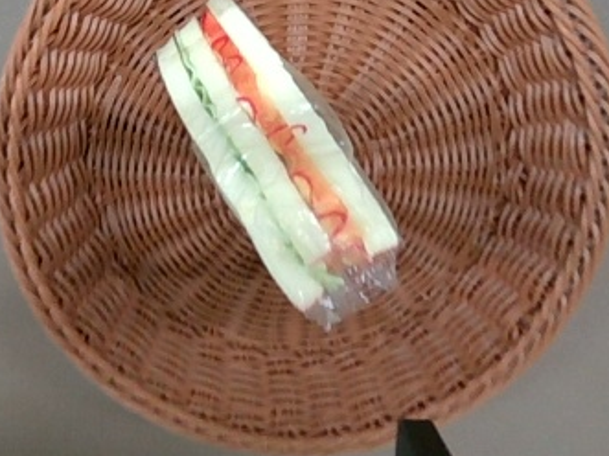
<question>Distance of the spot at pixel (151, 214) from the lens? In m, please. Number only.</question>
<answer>0.374</answer>
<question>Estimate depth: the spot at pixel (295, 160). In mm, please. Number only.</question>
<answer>278</answer>
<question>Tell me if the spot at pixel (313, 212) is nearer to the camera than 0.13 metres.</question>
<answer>No.</answer>
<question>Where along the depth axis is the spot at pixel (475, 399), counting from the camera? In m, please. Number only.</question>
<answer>0.374</answer>
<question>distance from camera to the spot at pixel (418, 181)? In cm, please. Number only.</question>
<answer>37.6</answer>
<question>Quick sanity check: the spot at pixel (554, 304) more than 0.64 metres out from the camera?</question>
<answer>No.</answer>
